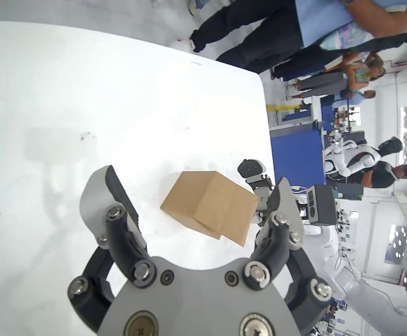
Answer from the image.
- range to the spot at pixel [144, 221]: 239 mm
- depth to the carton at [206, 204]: 213 mm
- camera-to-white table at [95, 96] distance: 190 mm
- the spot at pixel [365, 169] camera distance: 1795 mm
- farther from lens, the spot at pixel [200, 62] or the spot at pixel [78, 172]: The spot at pixel [200, 62]
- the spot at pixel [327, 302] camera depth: 55 mm
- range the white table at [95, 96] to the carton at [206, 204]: 206 mm
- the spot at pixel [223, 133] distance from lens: 388 mm
